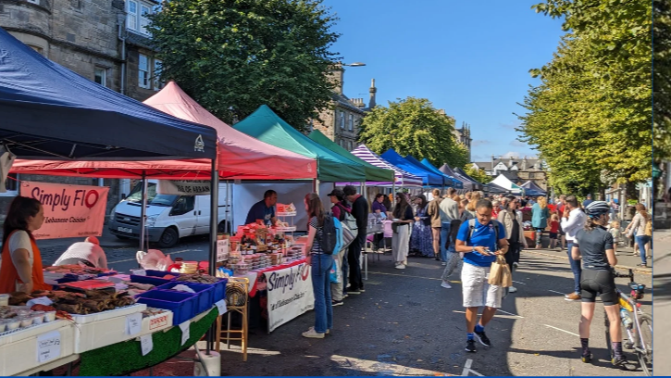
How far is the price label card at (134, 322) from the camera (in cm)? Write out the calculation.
Opposite edges: (134, 313), (134, 334)
Actual span ≈ 15.2 cm
Span in pixels = 334 - 313 = 21 px
Focal length ≈ 510 px
Distance from the camera = focal length × actual span / span in pixels = 510 × 15.2 / 21 = 369.1 cm
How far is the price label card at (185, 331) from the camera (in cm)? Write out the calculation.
Opposite edges: (180, 323), (183, 344)
Actual span ≈ 17.6 cm
Span in pixels = √((183 - 180)² + (344 - 323)²) = 21 px
Distance from the camera = focal length × actual span / span in pixels = 510 × 17.6 / 21 = 427.4 cm
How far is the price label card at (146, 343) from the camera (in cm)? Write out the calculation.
Opposite edges: (144, 335), (148, 353)
Actual span ≈ 14.0 cm
Span in pixels = √((148 - 144)² + (353 - 335)²) = 18 px
Distance from the camera = focal length × actual span / span in pixels = 510 × 14.0 / 18 = 396.7 cm
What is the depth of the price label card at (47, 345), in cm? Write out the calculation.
Opposite edges: (48, 332), (48, 361)
Actual span ≈ 17.4 cm
Span in pixels = 361 - 332 = 29 px
Distance from the camera = focal length × actual span / span in pixels = 510 × 17.4 / 29 = 306.0 cm
